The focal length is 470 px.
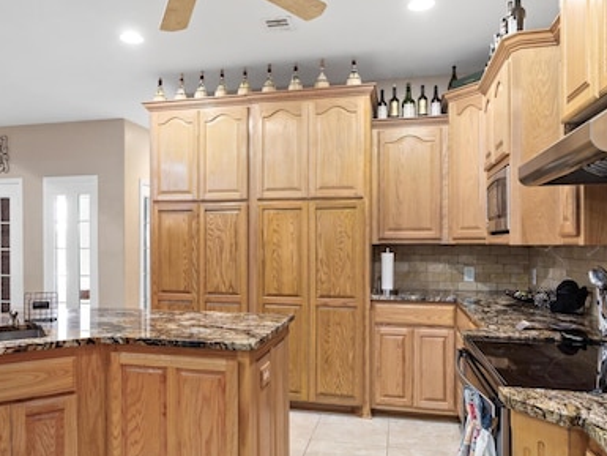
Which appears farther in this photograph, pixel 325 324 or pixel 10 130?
pixel 10 130

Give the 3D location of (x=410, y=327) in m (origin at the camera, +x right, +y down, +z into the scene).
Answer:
(0.81, 0.76, 3.57)

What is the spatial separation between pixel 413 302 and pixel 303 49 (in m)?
2.14

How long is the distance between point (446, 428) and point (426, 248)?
4.92 ft

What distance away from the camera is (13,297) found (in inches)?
219

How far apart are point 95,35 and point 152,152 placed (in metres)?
1.01

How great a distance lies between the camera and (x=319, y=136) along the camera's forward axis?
12.4 ft

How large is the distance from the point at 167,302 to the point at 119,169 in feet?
7.03

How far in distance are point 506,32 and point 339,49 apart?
1.27 m

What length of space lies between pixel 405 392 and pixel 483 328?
4.91 feet

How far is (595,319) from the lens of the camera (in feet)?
8.41

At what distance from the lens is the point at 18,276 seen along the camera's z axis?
555 cm

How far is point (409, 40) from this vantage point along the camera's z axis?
11.8ft

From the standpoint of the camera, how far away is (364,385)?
11.7 feet

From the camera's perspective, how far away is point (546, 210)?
257 centimetres

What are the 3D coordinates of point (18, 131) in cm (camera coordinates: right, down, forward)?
(-348, -116, 566)

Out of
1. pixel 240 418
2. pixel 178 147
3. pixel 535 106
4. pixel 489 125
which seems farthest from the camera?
pixel 178 147

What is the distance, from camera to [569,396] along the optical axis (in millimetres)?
1240

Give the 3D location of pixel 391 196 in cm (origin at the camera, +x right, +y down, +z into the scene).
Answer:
(72, -25, 392)

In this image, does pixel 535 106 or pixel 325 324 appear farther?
pixel 325 324

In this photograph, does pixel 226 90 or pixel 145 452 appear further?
pixel 226 90

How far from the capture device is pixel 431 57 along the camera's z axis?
12.9 feet

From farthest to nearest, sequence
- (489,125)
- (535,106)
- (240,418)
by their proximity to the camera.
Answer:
(489,125), (535,106), (240,418)
